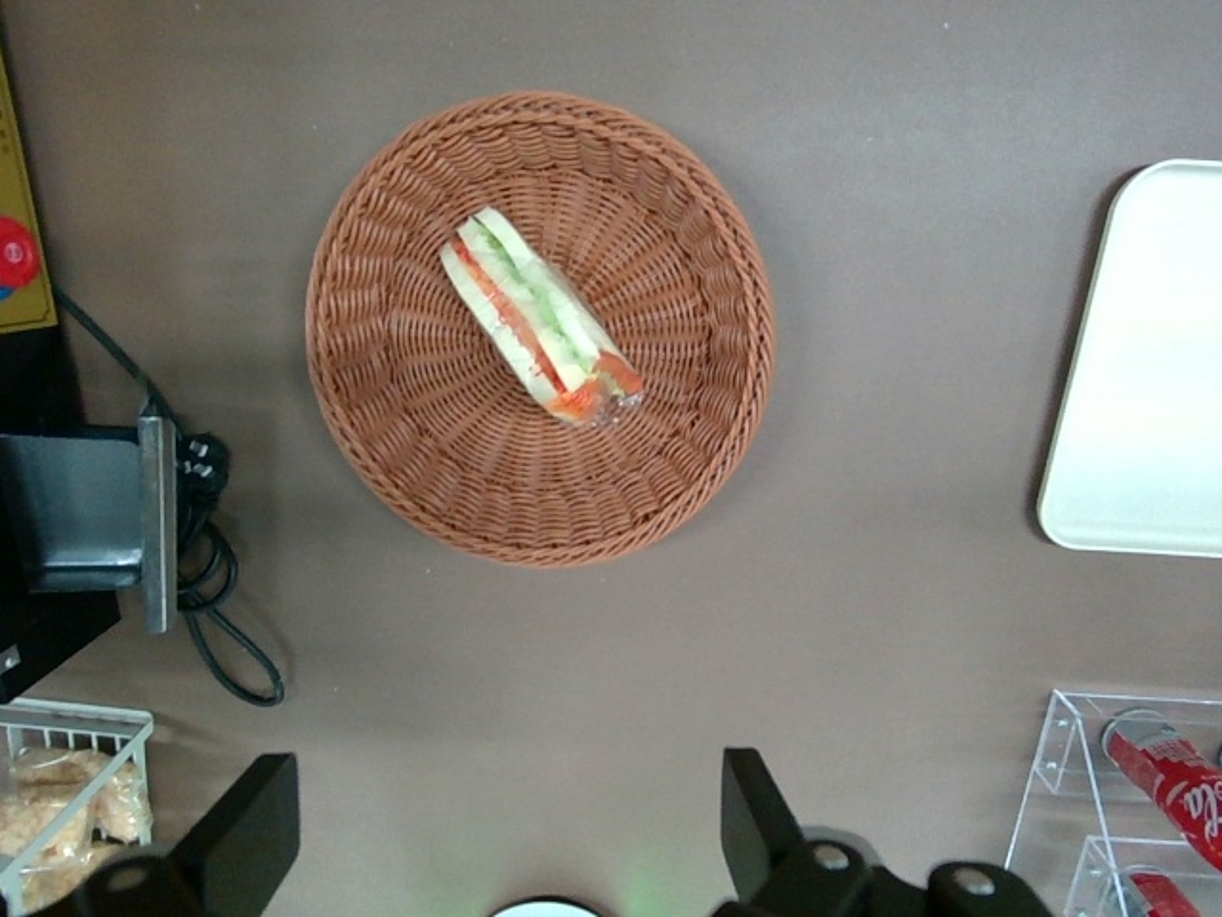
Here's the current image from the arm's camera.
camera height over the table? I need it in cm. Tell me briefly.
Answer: The camera is at 51.8 centimetres.
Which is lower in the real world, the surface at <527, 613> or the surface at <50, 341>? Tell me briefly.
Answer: It's the surface at <527, 613>.
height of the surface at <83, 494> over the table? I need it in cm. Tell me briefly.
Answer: It's 6.3 centimetres up.
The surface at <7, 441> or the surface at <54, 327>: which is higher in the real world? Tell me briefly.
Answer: It's the surface at <7, 441>.
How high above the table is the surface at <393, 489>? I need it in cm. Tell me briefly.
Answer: Its height is 5.4 centimetres.
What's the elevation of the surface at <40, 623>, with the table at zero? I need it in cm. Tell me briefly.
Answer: Its height is 8.0 centimetres.
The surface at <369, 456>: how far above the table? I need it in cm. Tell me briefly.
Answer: It's 5.2 centimetres up.
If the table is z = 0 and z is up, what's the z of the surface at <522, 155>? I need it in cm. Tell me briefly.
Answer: Its height is 2.0 centimetres.
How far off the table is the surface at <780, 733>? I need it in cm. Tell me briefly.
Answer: Its height is 0.0 centimetres.
